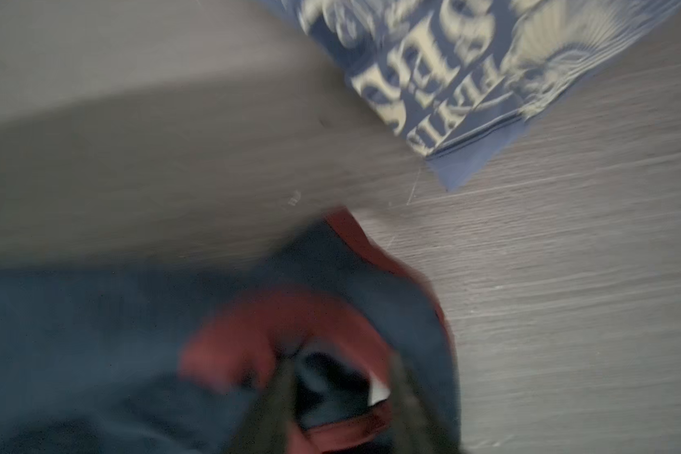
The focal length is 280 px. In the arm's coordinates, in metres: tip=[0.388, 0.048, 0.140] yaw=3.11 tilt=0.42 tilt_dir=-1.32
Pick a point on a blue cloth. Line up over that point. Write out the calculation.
Blue cloth: at (459, 45)
Spot straight below the gripper: (364, 266)
Error right in the picture ≈ 0.055 m
Error up in the picture ≈ 0.130 m
Picture right, in the arm's axes = (cos(yaw), sin(yaw)) = (cos(3.11), sin(3.11)) = (-1.000, 0.032)
Picture up, in the arm's axes = (-sin(yaw), cos(yaw)) = (-0.032, -1.000)
Move = error right * picture right + error up * picture up = 0.055 * (-1.000, 0.032) + 0.130 * (-0.032, -1.000) = (-0.059, -0.128) m
Goal = tip + move = (0.388, 0.048) + (-0.059, -0.128) = (0.329, -0.080) m
Length of the move = sqrt((-0.059)^2 + (-0.128)^2) = 0.141 m
Lined up already (within 0.02 m)? 0.141 >= 0.02, so no
